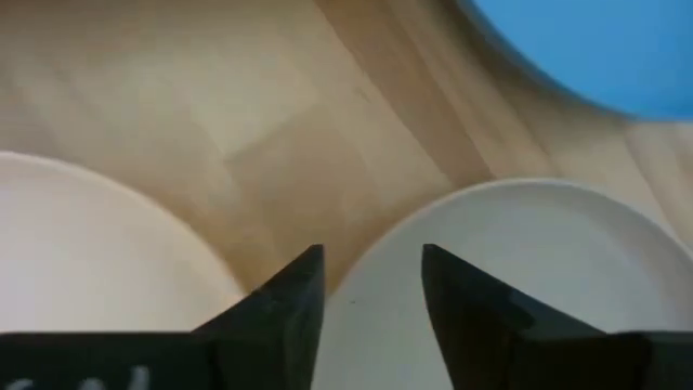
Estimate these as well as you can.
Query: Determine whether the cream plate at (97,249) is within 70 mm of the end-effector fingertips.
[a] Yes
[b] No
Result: b
